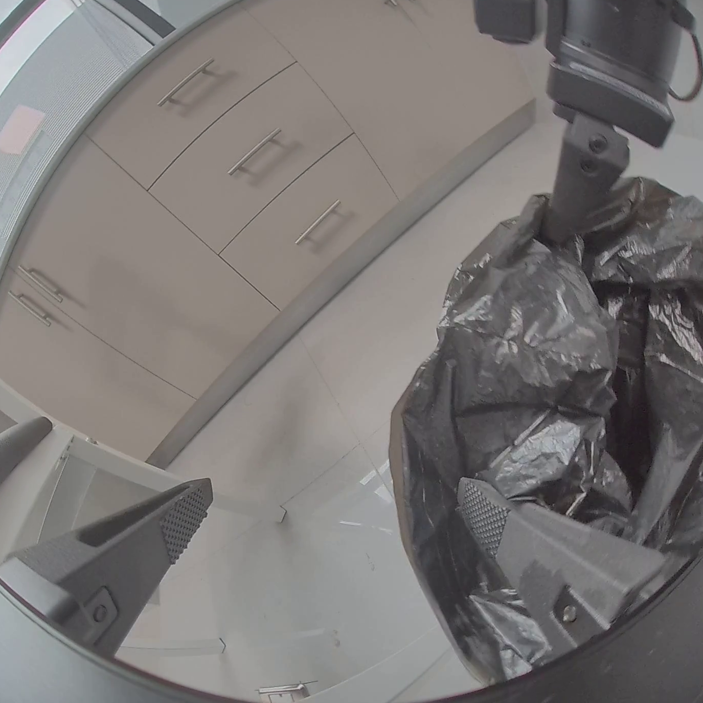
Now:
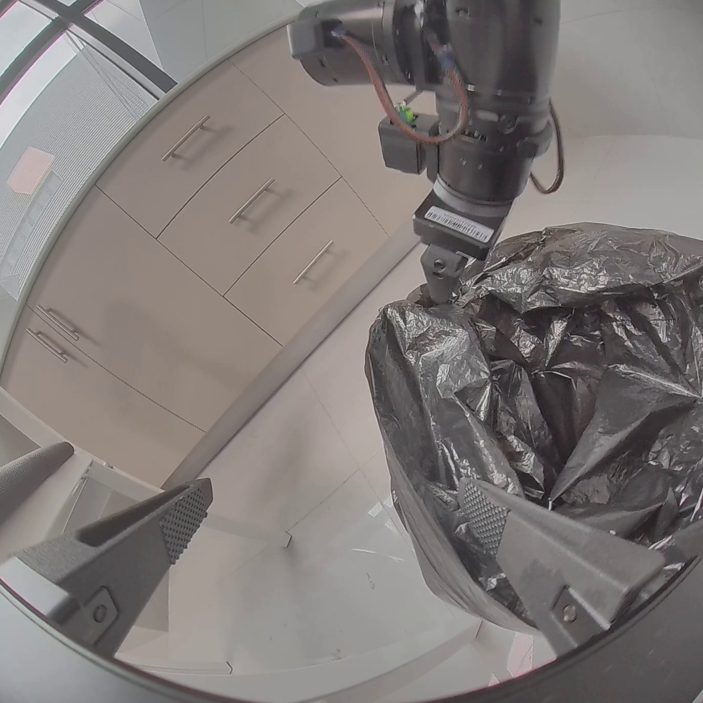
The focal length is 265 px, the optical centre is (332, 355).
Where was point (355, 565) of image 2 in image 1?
[354, 544]
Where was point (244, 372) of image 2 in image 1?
[238, 337]
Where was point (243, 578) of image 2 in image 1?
[235, 552]
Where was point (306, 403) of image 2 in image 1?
[303, 371]
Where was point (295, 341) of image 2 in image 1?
[294, 306]
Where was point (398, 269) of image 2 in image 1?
[407, 235]
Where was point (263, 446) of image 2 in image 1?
[257, 415]
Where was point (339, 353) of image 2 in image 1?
[339, 320]
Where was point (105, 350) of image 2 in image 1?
[90, 312]
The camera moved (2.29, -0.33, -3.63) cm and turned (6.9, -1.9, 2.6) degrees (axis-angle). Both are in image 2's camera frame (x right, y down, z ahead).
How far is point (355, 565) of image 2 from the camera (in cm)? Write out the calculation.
Same point in image 1: (354, 544)
Lens distortion: too large to triangulate
Estimated depth ≈ 35.1 cm
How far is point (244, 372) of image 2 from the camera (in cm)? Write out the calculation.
Same point in image 1: (238, 337)
Lens distortion: small
Without the rotation = (238, 337) rotated by (-6.9, 1.9, -2.6) degrees = (248, 373)
Parallax in x = 248 − 244 = 4 px, too small to triangulate
Estimated depth ≈ 75.5 cm
